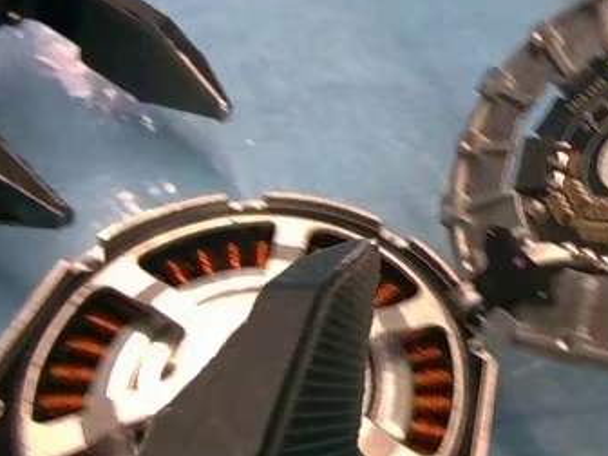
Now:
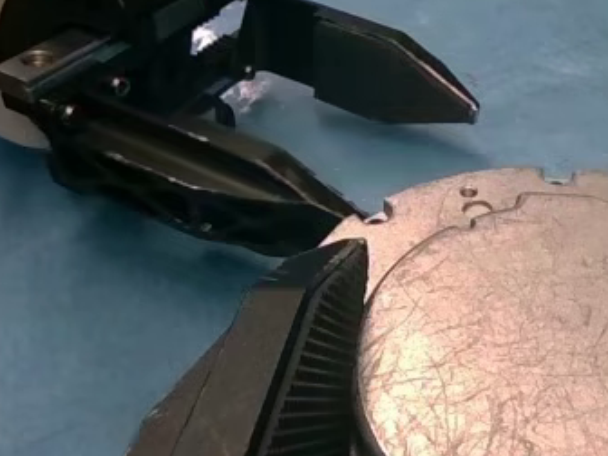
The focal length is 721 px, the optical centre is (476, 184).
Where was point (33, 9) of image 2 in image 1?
out of view
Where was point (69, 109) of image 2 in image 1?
out of view
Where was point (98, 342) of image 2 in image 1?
out of view
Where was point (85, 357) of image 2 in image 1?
out of view
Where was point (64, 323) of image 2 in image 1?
out of view
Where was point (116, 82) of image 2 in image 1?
out of view
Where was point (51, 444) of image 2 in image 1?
out of view
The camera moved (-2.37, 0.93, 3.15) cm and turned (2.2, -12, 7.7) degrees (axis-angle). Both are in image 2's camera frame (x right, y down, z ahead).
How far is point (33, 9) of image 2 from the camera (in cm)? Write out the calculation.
Match in image 1: out of view, so can't triangulate
Depth by eye ≈ 16.4 cm
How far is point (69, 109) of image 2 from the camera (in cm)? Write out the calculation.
Match in image 1: out of view, so can't triangulate
Depth by eye ≈ 15.4 cm
